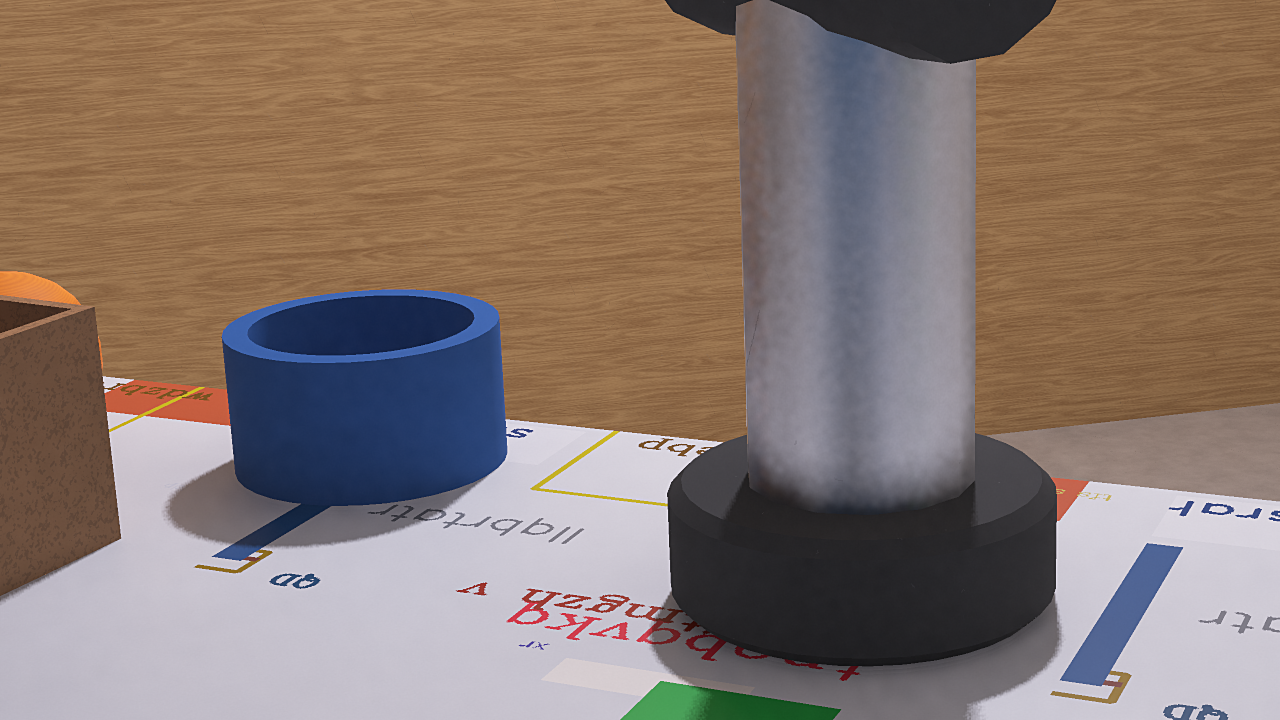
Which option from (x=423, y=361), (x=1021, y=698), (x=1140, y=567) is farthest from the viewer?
(x=423, y=361)

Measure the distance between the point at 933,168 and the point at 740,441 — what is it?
0.119 meters

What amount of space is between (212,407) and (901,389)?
0.334 meters

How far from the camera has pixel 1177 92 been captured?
142.28 inches

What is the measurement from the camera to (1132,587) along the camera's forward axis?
1.982ft

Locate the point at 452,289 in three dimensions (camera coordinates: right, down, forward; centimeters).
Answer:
(-29.8, -11.2, 343.9)

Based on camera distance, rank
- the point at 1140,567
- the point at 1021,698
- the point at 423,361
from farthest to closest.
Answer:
the point at 423,361, the point at 1140,567, the point at 1021,698

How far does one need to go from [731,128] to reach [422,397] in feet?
9.216

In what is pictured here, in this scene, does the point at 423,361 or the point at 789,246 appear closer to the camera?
the point at 789,246

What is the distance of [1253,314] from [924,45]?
133.30 inches

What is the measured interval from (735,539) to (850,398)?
0.047m

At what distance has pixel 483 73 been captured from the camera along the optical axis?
335.8cm

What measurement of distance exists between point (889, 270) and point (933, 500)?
0.215 feet

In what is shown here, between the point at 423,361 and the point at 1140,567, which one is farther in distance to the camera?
the point at 423,361

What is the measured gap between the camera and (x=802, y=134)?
545mm

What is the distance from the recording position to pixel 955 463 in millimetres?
576

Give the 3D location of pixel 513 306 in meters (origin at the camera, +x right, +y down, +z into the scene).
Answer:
(-0.203, -0.086, 3.468)

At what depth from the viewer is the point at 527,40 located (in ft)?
11.020

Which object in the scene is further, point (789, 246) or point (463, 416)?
point (463, 416)

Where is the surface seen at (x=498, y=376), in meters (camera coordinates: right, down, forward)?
(-0.047, 0.006, 0.723)

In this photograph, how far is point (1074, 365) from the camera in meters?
3.708

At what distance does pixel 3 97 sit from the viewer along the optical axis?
3215mm

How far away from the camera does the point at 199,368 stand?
11.110 ft
